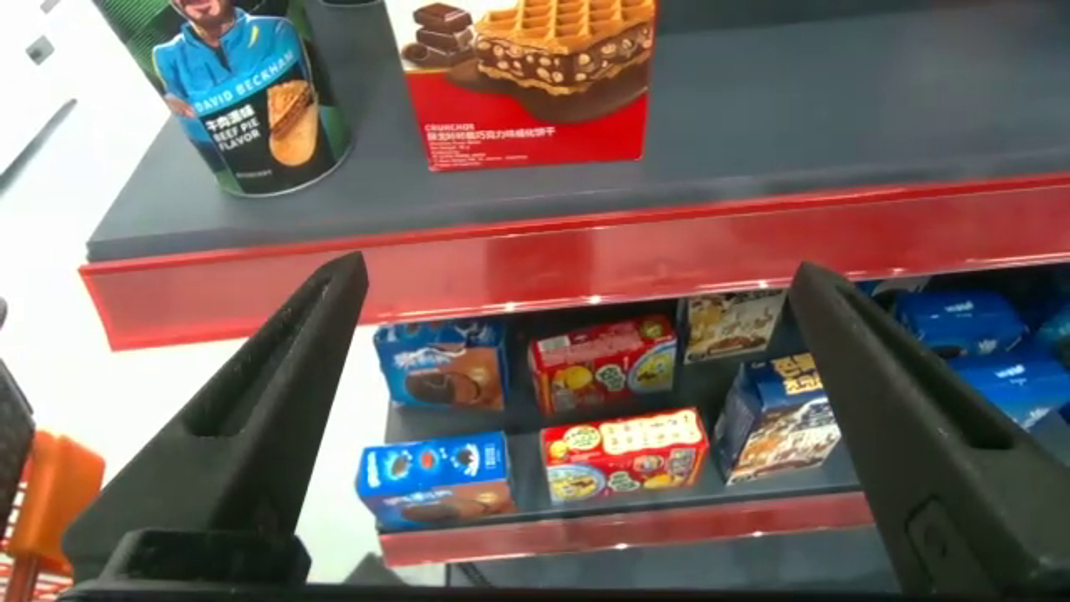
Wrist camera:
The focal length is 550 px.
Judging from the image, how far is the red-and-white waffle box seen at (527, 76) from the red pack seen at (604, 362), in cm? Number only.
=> 39.0
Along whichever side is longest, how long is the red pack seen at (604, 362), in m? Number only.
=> 0.148
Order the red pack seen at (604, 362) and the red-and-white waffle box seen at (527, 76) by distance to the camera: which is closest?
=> red-and-white waffle box
